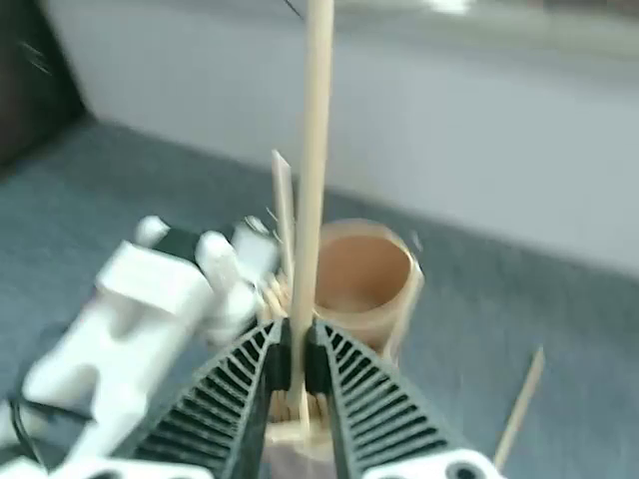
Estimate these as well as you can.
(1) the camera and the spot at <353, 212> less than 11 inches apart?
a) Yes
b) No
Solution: b
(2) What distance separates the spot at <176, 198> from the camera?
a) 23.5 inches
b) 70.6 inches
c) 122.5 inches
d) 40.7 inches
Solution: a
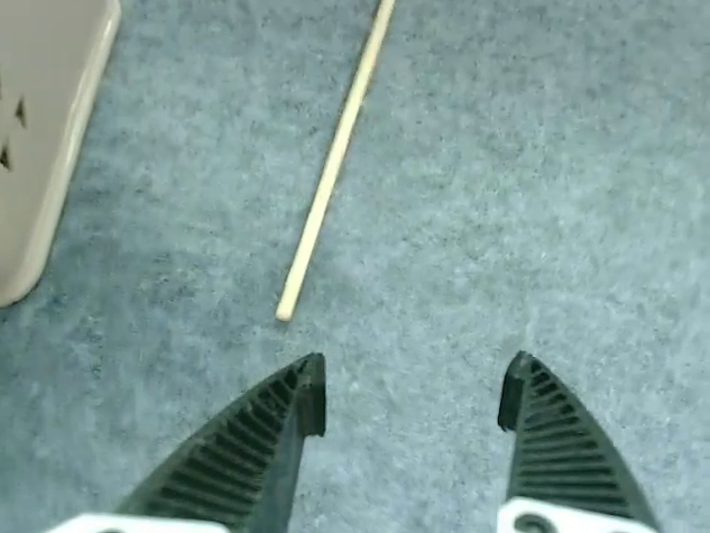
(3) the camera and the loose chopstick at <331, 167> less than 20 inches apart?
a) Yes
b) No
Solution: a
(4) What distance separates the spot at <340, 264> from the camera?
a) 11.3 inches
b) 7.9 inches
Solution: b
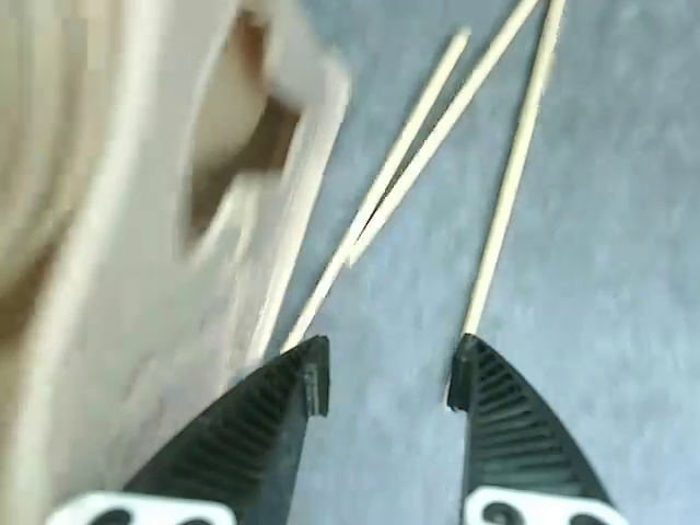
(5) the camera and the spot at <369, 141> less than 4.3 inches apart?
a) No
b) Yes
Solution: a
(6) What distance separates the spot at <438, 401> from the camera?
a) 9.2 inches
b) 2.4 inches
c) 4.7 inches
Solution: a
